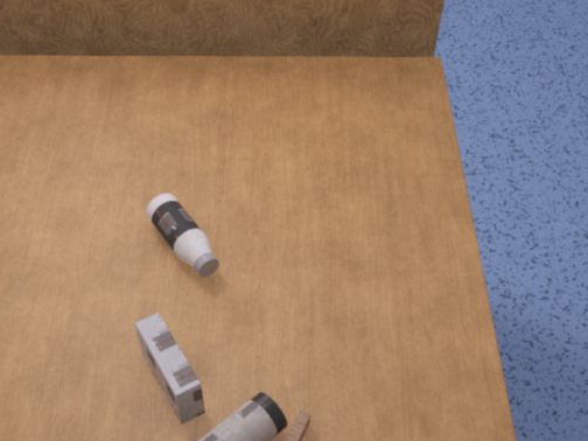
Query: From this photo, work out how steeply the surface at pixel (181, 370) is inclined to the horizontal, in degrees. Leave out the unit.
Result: 0
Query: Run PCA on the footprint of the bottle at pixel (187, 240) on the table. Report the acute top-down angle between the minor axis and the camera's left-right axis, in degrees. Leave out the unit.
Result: 36
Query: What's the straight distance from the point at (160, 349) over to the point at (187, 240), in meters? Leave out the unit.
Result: 0.177
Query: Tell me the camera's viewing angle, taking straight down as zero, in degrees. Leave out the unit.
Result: 42
